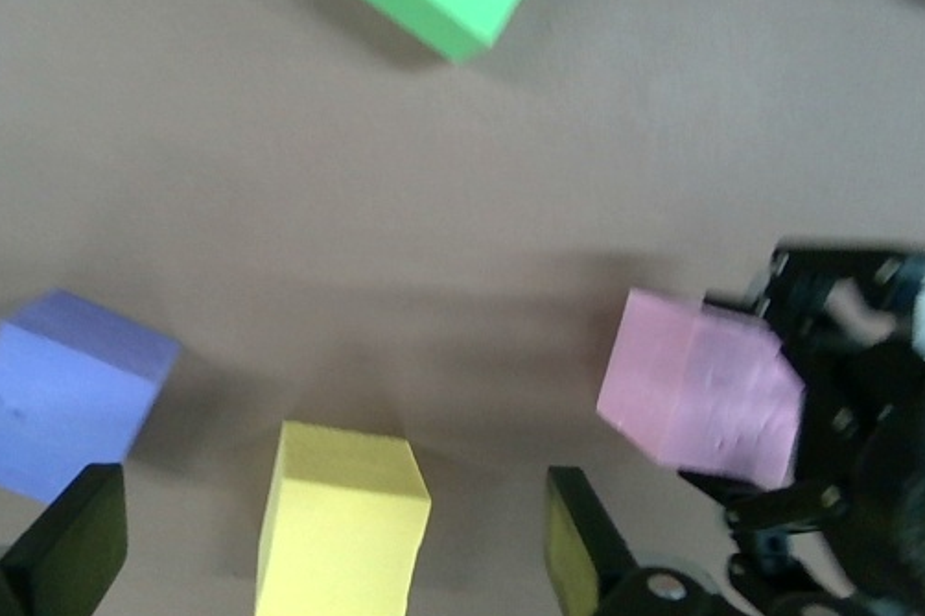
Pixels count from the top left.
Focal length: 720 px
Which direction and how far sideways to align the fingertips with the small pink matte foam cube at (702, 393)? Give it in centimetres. right: 14.2 cm
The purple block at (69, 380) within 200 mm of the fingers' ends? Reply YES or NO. YES
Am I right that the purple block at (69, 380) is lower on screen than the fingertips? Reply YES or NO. NO
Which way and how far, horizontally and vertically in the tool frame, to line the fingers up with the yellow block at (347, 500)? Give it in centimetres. left: 0.2 cm, down: 4.9 cm
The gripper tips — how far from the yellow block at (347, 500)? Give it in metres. 0.117 m
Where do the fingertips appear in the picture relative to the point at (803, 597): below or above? above
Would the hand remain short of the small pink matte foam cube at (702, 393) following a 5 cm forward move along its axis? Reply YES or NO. YES
